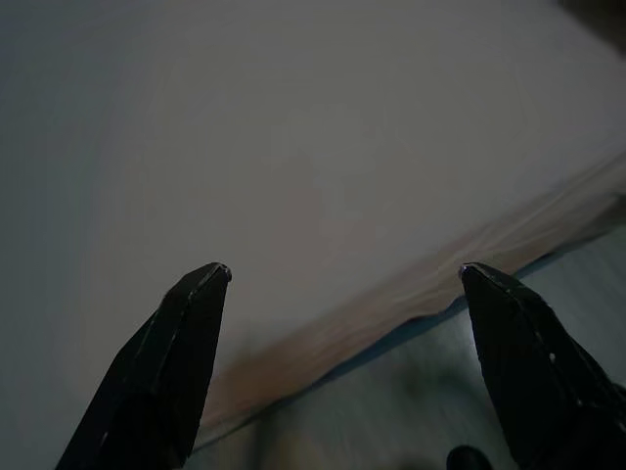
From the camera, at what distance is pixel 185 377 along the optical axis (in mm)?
79

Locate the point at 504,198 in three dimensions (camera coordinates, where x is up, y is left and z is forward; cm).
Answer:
(2.6, -14.9, 31.5)

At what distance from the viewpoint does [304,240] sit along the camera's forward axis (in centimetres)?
33.2

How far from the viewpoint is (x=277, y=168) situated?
0.363 meters

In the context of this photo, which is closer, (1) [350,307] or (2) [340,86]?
(1) [350,307]

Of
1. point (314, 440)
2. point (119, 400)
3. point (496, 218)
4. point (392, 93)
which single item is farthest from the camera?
point (314, 440)

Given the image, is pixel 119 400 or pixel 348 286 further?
pixel 348 286

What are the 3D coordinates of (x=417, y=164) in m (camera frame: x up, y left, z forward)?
(0.056, -0.085, 0.336)

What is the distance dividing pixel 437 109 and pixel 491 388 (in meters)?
0.304

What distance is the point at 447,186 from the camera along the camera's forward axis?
1.065 feet

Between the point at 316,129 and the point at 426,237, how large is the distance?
0.142m

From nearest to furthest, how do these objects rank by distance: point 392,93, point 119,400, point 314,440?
point 119,400
point 392,93
point 314,440

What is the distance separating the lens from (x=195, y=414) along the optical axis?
3.34 inches

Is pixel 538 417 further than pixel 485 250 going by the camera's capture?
No

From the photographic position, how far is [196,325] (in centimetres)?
8.6

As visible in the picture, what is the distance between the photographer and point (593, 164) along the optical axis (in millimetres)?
314

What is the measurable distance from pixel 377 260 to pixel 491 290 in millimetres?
224

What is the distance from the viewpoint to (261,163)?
1.213 feet

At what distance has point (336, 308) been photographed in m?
0.324

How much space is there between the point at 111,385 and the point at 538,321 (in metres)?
0.079

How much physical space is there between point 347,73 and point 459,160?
0.141m

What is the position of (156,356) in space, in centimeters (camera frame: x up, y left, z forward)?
(-2.2, 2.8, 7.1)

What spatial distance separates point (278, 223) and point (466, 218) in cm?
15.3
